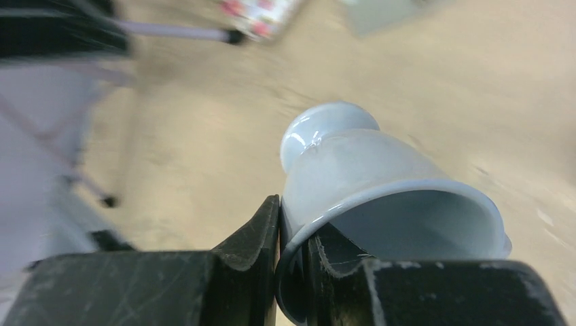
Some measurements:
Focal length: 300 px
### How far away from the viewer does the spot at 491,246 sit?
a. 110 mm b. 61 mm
a.

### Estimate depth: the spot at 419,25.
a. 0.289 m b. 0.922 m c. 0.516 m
a.

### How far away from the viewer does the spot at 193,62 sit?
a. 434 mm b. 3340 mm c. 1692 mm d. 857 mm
a.

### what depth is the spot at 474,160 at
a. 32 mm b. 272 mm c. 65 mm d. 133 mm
b.

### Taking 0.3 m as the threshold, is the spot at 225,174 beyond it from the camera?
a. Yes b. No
a.

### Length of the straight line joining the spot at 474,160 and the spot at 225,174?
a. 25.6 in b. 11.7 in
b.

